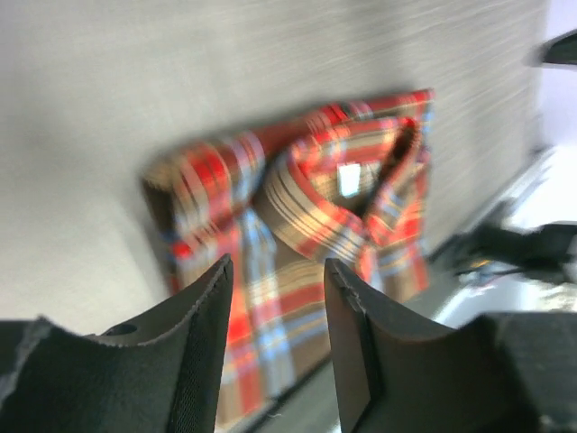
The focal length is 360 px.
[request] From where this photo was taken, how far away is point 398,260?
1) 9.3 inches 2) 15.4 inches
[reply] 2
[request] From where this photo was taken, how far away is point 392,75?
1) 13.9 inches 2) 7.4 inches 3) 26.3 inches 4) 3.9 inches
[reply] 1
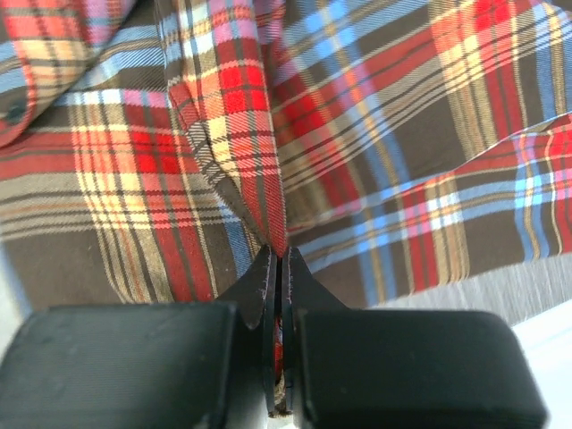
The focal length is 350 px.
[request] From where this photo was taken, how far away is point 126,198?
1) 11.6 inches 2) 6.5 inches
[reply] 2
[request] From where this photo was taken, how far away is point 317,272?
1) 5.7 inches 2) 8.9 inches
[reply] 2
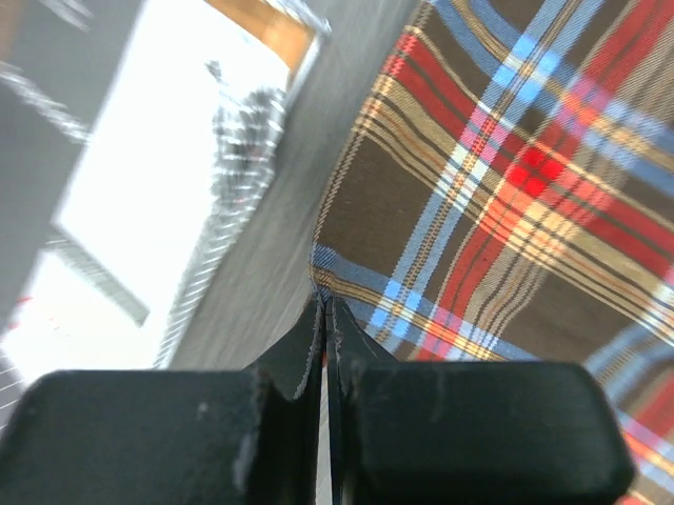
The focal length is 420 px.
[request] From where this photo was taken, how far away is point 638,176?
1) 6.9 inches 2) 12.8 inches
[reply] 1
[request] From where this photo was taken, how far away is point 586,110?
1) 2.3 inches 2) 3.3 inches 3) 6.9 inches 4) 4.8 inches
[reply] 3
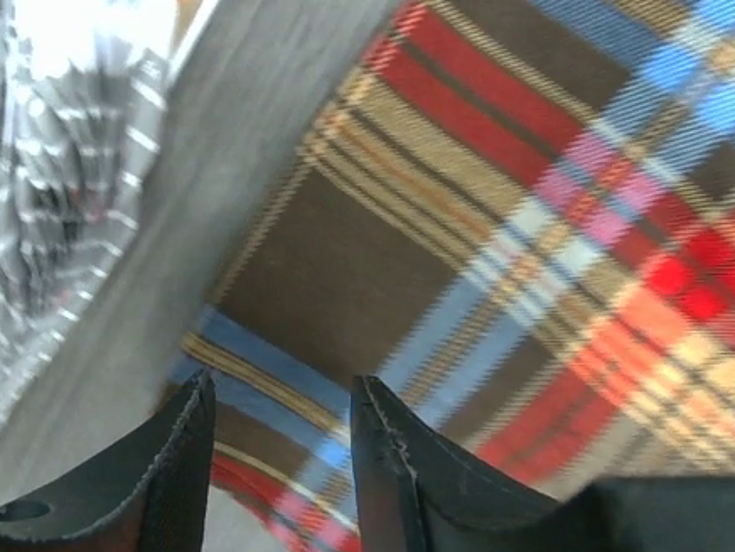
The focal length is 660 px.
[request] From where this photo was taken, how far away is point 378,402?
1) 4.9 inches 2) 10.0 inches
[reply] 1
[request] From where this photo was taken, how far away is point 407,546?
1) 3.2 inches 2) 6.6 inches
[reply] 1
